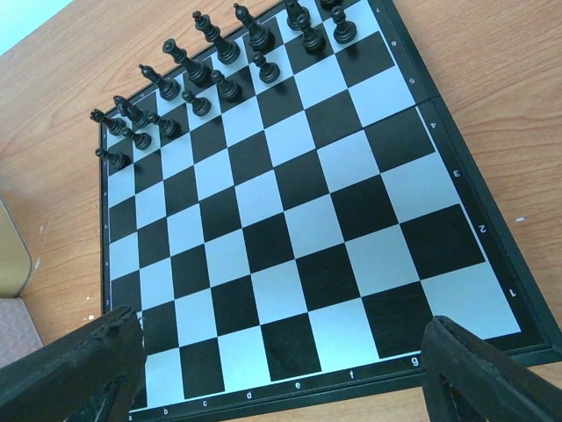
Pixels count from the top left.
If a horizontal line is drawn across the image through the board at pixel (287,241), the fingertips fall below it.
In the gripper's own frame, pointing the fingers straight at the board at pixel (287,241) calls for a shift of 0.1 centimeters to the right and 4.3 centimeters down.
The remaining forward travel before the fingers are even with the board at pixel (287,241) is 10.9 centimeters.
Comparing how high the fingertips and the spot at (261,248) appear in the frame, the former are lower.
